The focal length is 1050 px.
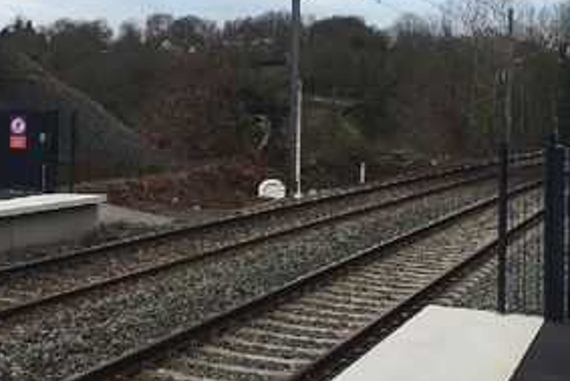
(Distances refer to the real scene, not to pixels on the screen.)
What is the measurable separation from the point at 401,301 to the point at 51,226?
342 inches

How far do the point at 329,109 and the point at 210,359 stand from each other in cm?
5804

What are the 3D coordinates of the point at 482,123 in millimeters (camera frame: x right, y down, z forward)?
(12718, -4370, 69746)

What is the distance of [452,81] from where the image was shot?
7035cm

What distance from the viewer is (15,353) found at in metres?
10.5

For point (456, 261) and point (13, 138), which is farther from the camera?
point (13, 138)

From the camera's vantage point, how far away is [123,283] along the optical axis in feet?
49.5

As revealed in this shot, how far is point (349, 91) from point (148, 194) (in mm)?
49407

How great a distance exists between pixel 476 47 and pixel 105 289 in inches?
2317

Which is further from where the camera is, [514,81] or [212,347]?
[514,81]

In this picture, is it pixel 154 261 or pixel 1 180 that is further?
pixel 1 180

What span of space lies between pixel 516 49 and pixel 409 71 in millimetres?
7346

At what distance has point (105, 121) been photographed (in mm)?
50871

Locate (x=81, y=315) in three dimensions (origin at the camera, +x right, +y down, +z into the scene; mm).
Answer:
(-2475, 1526, 12694)

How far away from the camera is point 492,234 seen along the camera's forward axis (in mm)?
23242

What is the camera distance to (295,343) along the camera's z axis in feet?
38.3

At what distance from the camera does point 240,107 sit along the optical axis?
50533mm

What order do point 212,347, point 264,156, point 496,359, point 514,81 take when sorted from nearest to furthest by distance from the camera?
1. point 496,359
2. point 212,347
3. point 264,156
4. point 514,81

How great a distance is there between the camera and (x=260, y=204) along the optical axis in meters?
31.0

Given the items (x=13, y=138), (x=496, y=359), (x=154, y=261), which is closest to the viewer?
(x=496, y=359)

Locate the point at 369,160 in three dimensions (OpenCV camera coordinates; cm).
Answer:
(418, -153, 5318)

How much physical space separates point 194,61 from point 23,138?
24.6 m

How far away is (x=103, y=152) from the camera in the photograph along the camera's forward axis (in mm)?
45136
